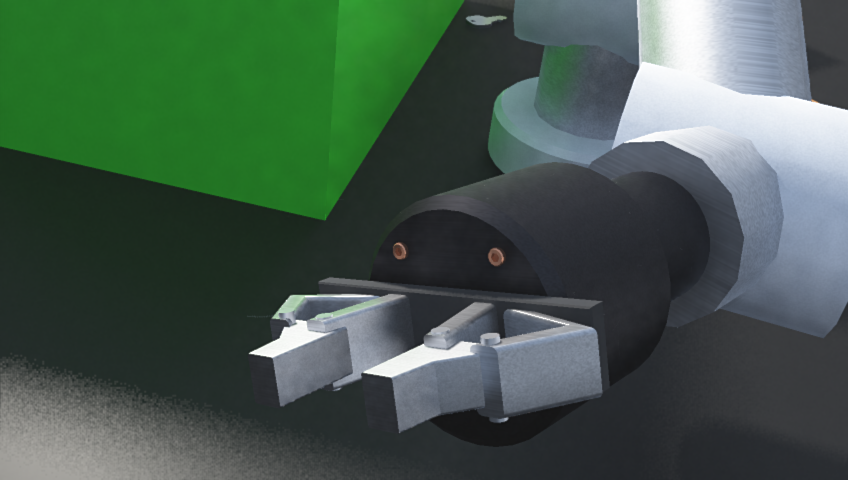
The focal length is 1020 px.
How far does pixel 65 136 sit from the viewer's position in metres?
0.58

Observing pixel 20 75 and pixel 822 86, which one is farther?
pixel 822 86

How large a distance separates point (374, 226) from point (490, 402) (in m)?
0.34

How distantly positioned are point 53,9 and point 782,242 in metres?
0.39

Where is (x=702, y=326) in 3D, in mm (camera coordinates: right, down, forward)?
(143, 44, 522)

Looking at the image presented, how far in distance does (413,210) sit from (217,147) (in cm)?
29.6

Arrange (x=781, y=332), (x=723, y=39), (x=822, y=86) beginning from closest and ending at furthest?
(x=723, y=39), (x=781, y=332), (x=822, y=86)

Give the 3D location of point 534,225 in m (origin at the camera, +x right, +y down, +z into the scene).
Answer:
(0.029, -0.004, 0.269)

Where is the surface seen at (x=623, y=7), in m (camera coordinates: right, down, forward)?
(0.108, -0.125, 0.549)

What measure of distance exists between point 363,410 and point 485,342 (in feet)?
0.72

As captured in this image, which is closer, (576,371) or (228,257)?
(576,371)

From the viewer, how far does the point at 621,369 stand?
0.966 ft

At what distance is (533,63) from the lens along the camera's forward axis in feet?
2.56

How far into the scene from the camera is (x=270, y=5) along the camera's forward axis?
1.660ft

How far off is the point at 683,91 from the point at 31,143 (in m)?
0.38

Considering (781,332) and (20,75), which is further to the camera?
(20,75)

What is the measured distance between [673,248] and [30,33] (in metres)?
0.38

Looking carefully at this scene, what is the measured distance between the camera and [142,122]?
561 mm

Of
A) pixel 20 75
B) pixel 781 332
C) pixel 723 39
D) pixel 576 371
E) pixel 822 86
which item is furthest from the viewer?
pixel 822 86

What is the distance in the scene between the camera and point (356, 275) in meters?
0.53

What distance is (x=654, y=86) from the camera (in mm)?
396

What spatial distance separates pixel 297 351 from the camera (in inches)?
10.19

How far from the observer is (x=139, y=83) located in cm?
54.8
